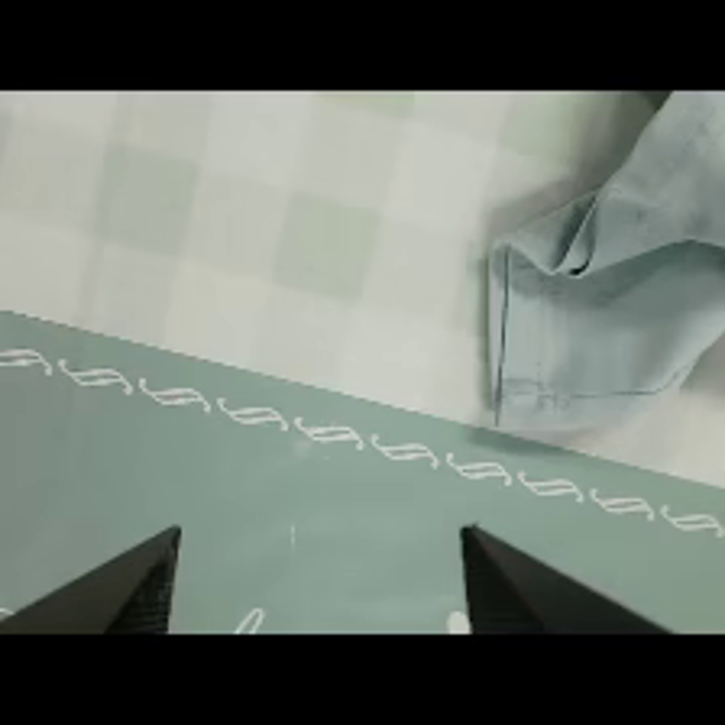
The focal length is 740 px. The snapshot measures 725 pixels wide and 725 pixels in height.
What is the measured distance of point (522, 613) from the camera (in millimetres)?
155

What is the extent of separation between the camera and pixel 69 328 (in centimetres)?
32.4

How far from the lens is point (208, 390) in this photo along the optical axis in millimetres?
332

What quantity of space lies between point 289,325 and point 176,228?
64 mm

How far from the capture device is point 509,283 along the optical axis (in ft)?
1.089

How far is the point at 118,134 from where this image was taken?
31.1 centimetres

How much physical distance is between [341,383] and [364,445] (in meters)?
0.030

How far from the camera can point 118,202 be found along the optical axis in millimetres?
316

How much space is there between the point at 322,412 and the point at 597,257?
0.464ft

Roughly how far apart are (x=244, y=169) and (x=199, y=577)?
0.184 m

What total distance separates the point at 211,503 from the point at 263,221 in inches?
5.05

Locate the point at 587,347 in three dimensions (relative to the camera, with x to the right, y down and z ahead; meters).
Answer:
(0.125, -0.025, 0.339)

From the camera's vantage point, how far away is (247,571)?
1.132ft

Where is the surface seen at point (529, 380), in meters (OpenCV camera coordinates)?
(0.098, -0.011, 0.340)

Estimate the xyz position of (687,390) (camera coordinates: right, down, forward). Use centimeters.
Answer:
(17.3, -0.6, 34.6)

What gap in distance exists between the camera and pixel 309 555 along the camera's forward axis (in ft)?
1.135

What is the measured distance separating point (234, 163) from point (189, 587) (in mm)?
191

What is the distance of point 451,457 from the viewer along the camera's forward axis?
13.55 inches
